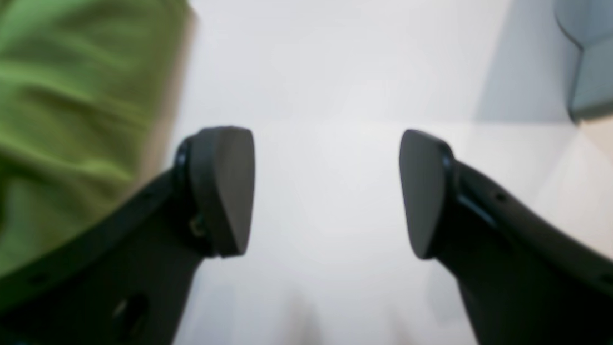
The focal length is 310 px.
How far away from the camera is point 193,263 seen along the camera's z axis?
8.8cm

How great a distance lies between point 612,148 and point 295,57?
438mm

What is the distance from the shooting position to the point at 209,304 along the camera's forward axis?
19.3 centimetres

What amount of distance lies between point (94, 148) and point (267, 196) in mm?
100

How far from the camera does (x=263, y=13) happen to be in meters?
0.227

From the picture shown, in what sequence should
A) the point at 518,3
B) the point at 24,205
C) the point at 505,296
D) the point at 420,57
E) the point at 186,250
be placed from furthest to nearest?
the point at 518,3 > the point at 420,57 > the point at 24,205 > the point at 186,250 > the point at 505,296

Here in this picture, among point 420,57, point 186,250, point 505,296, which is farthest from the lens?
point 420,57

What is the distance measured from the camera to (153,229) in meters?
0.073

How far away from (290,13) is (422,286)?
24.2 cm

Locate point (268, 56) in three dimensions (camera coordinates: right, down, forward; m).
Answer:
(-0.027, -0.084, 0.224)

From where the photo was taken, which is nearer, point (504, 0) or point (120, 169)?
point (120, 169)

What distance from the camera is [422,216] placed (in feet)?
0.289

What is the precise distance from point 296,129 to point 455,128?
0.157 meters

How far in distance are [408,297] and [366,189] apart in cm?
9.4

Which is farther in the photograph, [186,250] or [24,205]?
[24,205]

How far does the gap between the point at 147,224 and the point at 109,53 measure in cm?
12.3

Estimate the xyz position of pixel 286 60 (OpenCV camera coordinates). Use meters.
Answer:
(-0.014, -0.083, 0.229)

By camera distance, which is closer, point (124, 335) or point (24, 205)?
point (124, 335)

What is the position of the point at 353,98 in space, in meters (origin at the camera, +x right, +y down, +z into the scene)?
(0.038, -0.059, 0.244)

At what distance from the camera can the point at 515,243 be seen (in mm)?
60

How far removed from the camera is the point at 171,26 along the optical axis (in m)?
0.177

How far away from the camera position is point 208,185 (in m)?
0.078

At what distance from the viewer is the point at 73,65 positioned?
0.478ft
